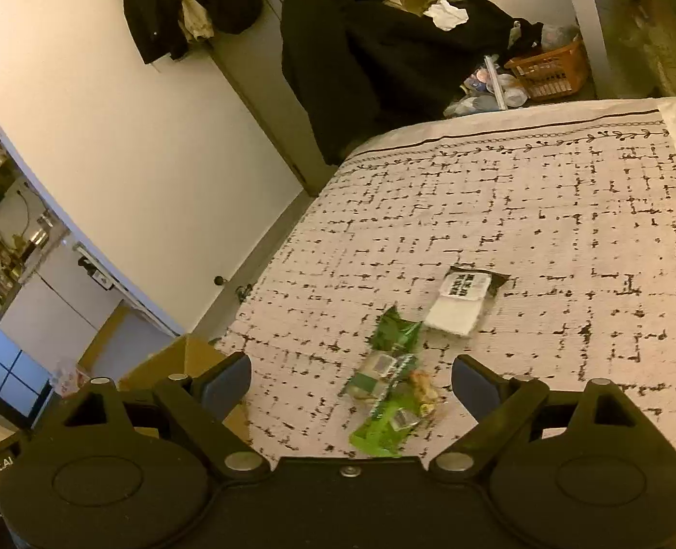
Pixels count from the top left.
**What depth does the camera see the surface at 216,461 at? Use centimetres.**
5.5 centimetres

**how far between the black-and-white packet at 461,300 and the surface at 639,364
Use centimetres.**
16.8 centimetres

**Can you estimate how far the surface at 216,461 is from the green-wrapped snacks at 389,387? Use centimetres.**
23.6 centimetres

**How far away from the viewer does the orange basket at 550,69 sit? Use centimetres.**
44.0 centimetres

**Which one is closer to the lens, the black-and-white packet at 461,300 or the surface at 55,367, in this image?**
The black-and-white packet at 461,300

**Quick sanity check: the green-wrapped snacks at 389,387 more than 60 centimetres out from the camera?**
Nope

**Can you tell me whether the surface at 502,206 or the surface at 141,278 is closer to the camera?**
The surface at 502,206

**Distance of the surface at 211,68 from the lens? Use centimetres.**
134.3 centimetres

